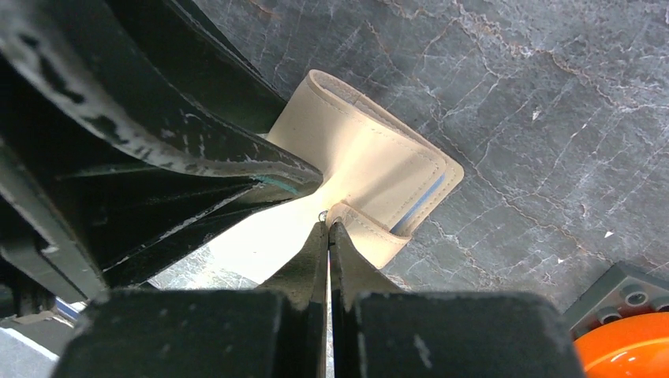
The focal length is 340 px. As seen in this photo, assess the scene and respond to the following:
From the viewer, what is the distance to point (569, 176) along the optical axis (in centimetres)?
14.9

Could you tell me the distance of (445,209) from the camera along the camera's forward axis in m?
0.165

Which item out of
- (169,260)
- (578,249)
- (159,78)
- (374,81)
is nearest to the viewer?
(159,78)

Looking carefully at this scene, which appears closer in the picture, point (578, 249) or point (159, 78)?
point (159, 78)

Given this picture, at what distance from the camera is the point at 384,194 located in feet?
0.476

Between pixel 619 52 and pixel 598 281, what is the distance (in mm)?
111

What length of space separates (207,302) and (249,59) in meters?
0.131

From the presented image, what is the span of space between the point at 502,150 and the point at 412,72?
5.2 cm

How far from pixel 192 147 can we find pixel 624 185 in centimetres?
17.5

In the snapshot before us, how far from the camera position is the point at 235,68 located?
10.8cm

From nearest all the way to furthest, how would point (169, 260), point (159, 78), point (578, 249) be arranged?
1. point (159, 78)
2. point (169, 260)
3. point (578, 249)

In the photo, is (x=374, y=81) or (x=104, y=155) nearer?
(x=104, y=155)

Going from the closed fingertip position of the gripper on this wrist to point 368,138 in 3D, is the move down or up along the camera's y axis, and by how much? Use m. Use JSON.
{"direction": "up", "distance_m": 0.037}

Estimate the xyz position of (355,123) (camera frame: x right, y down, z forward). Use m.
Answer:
(0.009, -0.026, 0.133)

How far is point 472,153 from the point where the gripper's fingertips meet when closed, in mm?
71

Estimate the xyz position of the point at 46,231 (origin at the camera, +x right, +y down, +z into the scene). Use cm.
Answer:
(-5.1, 0.7, 6.0)

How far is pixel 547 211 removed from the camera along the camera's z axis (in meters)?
0.158

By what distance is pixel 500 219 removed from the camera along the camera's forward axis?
163 mm

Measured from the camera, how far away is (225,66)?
0.106 m

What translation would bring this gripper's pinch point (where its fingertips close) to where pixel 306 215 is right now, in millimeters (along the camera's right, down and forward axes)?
(-10, -5, 6)

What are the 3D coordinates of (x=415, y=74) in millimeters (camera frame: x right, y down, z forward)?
(34, -47, 138)

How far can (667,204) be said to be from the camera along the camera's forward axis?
5.87 inches

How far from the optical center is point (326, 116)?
135 mm

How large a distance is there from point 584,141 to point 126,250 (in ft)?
0.564

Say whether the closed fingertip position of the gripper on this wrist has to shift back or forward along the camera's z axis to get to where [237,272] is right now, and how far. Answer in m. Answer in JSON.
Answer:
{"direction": "forward", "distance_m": 0.048}

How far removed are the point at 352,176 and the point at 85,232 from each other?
93 mm

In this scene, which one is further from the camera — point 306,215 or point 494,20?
point 306,215
